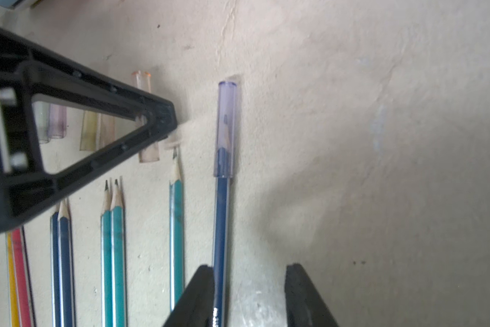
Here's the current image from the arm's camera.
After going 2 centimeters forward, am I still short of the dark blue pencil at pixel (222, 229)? yep
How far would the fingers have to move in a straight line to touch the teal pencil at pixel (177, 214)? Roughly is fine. The gap is 6 centimeters.
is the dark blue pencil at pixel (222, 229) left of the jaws yep
